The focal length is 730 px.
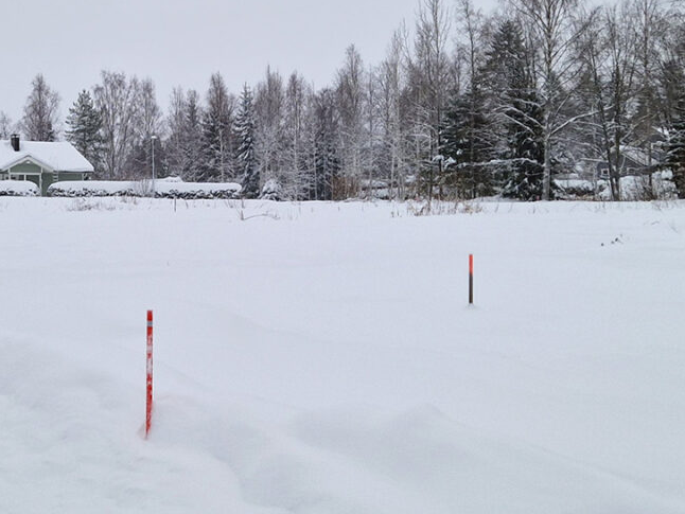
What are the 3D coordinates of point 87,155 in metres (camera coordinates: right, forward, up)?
(-24.20, 65.77, 9.70)

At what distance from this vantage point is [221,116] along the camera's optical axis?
60.6 metres

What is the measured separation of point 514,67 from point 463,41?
634 cm

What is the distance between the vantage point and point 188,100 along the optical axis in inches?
2757

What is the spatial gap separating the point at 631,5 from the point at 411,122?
11435 millimetres

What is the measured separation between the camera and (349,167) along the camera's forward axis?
52125mm

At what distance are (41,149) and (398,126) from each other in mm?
28236

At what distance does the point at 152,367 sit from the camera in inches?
202

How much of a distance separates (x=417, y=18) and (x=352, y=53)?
24.5 m

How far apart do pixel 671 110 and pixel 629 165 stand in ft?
14.6

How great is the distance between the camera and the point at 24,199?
29730 mm

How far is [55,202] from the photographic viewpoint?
1076 inches

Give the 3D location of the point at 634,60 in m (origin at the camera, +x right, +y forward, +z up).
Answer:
(13.24, 36.63, 9.41)

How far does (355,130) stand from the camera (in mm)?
50433

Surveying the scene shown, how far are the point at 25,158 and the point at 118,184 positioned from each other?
292 inches

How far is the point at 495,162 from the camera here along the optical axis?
33.7 meters

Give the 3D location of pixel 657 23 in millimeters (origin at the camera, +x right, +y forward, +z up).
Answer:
(14211, 36341, 11048)

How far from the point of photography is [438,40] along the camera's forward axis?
38.3 m
